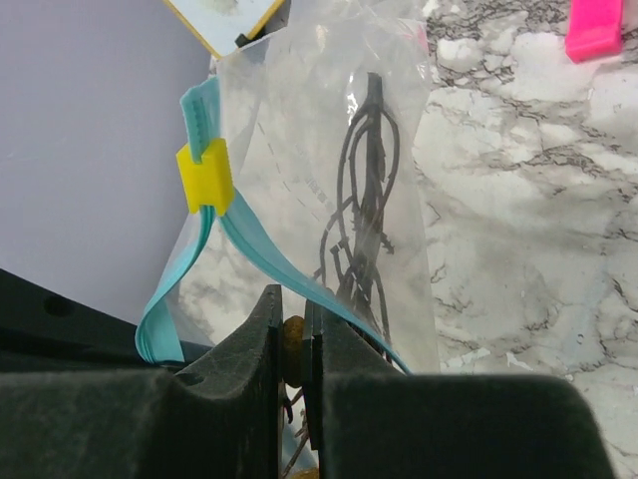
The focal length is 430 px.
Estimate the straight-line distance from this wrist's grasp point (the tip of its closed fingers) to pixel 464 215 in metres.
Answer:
0.192

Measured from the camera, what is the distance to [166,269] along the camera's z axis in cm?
66.8

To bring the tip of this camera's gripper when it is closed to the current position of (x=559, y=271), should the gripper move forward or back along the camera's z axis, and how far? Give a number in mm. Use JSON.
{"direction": "forward", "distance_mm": 107}

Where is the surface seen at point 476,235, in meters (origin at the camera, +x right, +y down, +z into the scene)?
(0.108, -0.003, 0.297)

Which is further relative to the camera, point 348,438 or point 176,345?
point 176,345

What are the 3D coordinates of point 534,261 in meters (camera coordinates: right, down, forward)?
(0.135, 0.014, 0.267)

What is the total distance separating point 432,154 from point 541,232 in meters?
0.098

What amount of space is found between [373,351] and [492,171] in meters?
0.235

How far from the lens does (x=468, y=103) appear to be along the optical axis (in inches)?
11.84

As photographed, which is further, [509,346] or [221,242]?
[221,242]

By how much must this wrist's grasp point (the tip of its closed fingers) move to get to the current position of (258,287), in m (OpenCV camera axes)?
(-0.063, 0.036, 0.344)

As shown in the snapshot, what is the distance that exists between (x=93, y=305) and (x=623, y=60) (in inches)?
25.61

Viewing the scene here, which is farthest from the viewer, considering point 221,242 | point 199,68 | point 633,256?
point 199,68

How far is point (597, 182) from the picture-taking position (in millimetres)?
241

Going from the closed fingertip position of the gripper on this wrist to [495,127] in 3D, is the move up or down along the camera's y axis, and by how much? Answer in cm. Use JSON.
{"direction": "up", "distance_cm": 9.4}

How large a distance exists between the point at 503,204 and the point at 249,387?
257 mm

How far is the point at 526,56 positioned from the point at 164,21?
0.479 meters

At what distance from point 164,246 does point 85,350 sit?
0.540 m

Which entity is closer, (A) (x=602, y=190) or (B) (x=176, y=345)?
(B) (x=176, y=345)

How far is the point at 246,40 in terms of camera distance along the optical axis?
45.3cm

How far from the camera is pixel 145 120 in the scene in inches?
23.13

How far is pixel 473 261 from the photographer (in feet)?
0.980

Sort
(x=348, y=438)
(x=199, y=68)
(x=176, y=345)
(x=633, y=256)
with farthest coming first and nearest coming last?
(x=199, y=68) → (x=633, y=256) → (x=176, y=345) → (x=348, y=438)

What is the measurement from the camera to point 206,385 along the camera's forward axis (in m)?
0.069

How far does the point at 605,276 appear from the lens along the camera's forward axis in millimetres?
239

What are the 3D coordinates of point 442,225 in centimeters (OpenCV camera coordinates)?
(9.0, -1.1, 31.7)

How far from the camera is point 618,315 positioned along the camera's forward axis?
0.234 meters
